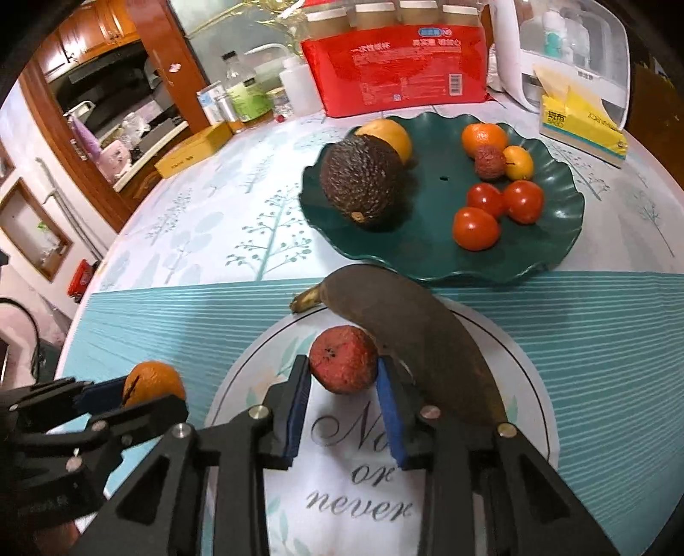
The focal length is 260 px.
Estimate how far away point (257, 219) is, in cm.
24.1
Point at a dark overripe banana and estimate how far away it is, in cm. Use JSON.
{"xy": [419, 334], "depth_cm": 10.9}
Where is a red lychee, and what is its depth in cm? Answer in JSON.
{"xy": [342, 357], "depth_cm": 11.0}
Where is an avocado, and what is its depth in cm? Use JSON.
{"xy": [364, 183], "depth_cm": 15.0}
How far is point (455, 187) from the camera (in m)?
0.187
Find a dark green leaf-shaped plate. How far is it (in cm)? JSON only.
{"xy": [555, 256], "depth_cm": 11.3}
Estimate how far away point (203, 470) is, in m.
0.062
